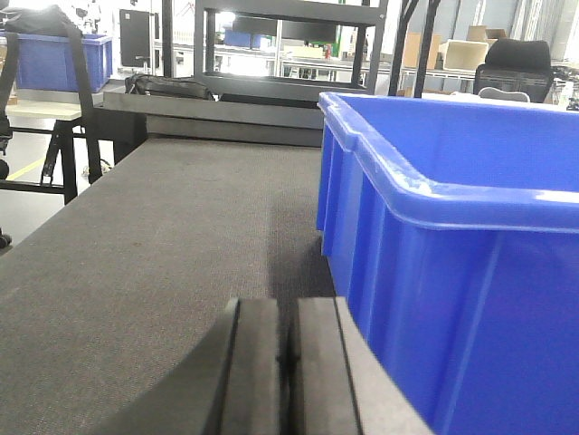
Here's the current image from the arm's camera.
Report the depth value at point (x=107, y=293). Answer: 41.1 cm
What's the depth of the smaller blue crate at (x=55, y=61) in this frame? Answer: 129.9 cm
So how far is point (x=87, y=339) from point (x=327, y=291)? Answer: 21.2 cm
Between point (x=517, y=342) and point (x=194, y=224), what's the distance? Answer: 41.4 cm
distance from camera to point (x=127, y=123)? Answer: 131.7 cm
